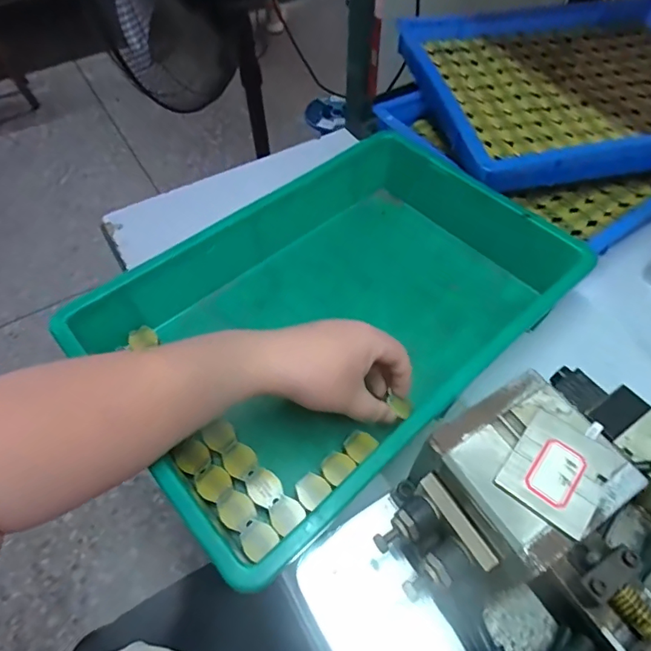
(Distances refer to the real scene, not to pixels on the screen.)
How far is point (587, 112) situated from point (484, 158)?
0.211 m

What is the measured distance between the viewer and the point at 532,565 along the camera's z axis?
0.246m

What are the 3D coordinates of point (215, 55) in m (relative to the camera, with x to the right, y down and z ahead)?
(-0.231, -0.567, 0.990)

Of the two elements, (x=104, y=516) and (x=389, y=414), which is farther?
(x=104, y=516)

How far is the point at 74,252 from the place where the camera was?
160.4 cm

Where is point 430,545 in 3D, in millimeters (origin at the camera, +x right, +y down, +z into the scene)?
(66, 138, 294)

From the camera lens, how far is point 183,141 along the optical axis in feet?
5.943

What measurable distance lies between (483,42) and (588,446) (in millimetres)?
640

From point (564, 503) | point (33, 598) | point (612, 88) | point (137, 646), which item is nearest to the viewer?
point (564, 503)

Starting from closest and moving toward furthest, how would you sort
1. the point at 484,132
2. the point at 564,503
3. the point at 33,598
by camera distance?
the point at 564,503 → the point at 484,132 → the point at 33,598

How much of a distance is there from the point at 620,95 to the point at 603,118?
2.59 inches

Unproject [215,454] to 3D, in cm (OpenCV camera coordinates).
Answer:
(-9.3, 10.9, 39.9)

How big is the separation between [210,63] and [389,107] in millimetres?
547

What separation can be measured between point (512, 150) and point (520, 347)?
0.247m

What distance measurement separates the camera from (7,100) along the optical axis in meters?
2.055

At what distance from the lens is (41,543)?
103.8cm

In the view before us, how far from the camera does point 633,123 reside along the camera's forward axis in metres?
0.593

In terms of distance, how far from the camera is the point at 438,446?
0.284 meters

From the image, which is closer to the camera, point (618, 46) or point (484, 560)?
point (484, 560)

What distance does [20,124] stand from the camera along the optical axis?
204.4 centimetres

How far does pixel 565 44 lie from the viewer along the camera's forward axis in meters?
0.697

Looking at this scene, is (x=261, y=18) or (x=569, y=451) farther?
(x=261, y=18)

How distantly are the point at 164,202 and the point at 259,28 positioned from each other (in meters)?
1.774
